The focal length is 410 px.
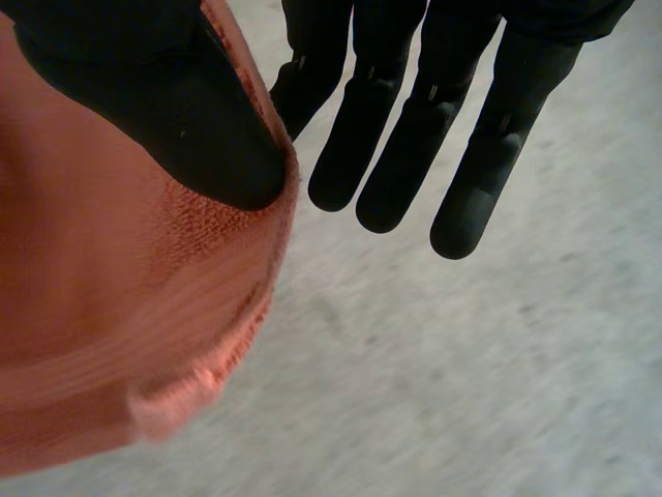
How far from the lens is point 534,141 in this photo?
0.644 m

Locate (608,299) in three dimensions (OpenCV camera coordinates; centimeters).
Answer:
(40.4, 7.8, 57.9)

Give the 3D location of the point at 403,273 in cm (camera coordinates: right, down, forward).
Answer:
(10.6, 4.0, 56.3)

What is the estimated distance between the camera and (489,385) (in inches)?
20.95

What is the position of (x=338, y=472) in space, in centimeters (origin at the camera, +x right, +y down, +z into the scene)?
(1.4, 27.2, 48.5)

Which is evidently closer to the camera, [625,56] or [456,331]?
[456,331]

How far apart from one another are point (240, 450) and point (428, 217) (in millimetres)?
393

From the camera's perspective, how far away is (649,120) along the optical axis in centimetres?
67.0

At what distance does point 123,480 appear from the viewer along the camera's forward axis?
45.3 centimetres

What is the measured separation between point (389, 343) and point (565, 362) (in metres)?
0.245

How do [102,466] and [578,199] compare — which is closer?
[102,466]

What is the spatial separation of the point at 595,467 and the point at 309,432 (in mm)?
369

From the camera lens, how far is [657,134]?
663 mm

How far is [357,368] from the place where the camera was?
52.2cm

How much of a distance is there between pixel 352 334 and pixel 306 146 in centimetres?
29.3

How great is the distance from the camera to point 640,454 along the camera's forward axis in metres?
0.524

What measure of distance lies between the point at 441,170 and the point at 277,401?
401mm

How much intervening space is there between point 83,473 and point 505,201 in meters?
0.648

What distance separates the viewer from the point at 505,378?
21.13 inches

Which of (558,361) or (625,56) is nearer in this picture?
(558,361)

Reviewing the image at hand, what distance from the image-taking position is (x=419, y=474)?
49.4 centimetres
